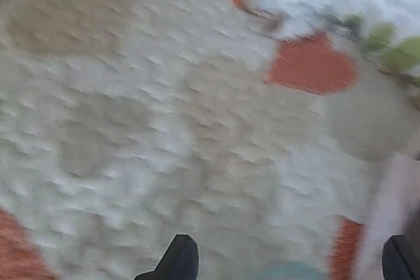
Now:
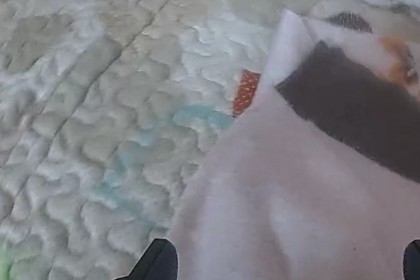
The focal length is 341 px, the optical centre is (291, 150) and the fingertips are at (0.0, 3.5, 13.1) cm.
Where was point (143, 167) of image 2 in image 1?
out of view
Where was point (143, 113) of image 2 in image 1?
[236, 266]
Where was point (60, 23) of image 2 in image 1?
[133, 114]
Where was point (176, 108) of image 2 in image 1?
[272, 262]
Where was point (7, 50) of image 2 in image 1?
[64, 136]
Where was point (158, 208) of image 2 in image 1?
out of view
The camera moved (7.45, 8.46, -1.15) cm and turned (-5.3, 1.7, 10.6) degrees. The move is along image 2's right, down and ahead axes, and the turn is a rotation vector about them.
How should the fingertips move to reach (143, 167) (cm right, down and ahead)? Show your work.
In image 1: out of view, so can't triangulate
Depth ≈ 20.0 cm
Right of the camera ≈ -9.3 cm
Down from the camera ≈ 1.0 cm
Offset = (right, down, depth) − fingertips = (-9.3, 1.0, 20.0) − (0.0, 3.5, 13.1) = (-9.3, -2.5, 6.9) cm
If I closed now, would that point be between the fingertips? no
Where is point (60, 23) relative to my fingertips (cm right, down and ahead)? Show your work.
In image 1: (133, 114)
Lens distortion: too large to triangulate
Depth ≈ 22.6 cm
Right of the camera ≈ -19.6 cm
Down from the camera ≈ -10.8 cm
Offset = (right, down, depth) − fingertips = (-19.6, -10.8, 22.6) − (0.0, 3.5, 13.1) = (-19.6, -14.3, 9.5) cm
If I closed now, would that point be between the fingertips? no
